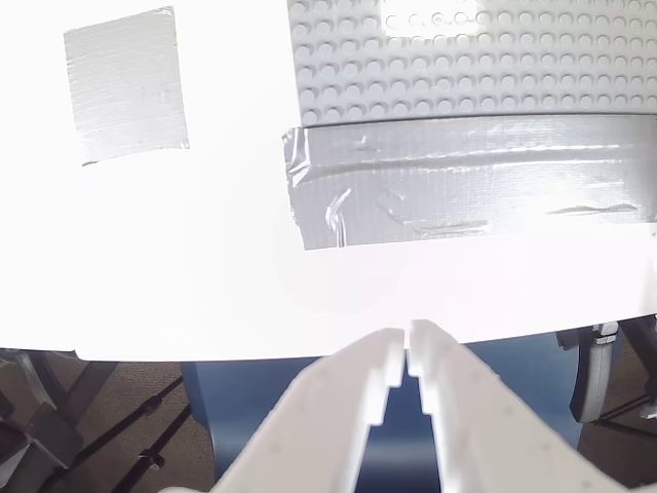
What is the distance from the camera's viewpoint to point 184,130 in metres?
0.213

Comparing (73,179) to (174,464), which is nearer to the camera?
(73,179)

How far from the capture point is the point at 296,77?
204 mm

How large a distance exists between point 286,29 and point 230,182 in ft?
0.217

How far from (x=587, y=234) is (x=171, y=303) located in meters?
0.192

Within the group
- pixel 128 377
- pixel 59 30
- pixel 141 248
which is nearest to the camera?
pixel 59 30

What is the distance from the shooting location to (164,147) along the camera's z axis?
0.216m

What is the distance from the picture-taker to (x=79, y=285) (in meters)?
0.242

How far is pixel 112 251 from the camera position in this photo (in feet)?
0.769

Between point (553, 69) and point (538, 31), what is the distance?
0.055 feet

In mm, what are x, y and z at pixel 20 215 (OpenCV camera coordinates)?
(-160, -3, 228)

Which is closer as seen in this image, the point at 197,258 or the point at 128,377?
the point at 197,258

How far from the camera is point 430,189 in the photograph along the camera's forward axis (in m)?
0.221

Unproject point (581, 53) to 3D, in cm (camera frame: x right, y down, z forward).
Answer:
(9.4, -6.7, 19.4)

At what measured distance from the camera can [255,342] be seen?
0.821 feet

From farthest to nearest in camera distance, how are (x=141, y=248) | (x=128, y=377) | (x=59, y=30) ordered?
(x=128, y=377) → (x=141, y=248) → (x=59, y=30)

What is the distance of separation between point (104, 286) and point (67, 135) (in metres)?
0.075

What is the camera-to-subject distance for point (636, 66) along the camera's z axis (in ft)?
0.637

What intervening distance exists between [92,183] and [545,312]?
0.215 meters

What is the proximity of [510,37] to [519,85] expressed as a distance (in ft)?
0.065

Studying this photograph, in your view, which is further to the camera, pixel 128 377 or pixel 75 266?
pixel 128 377

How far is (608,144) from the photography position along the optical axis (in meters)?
0.209

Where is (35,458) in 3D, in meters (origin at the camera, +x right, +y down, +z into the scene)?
(-0.178, 0.136, 0.240)
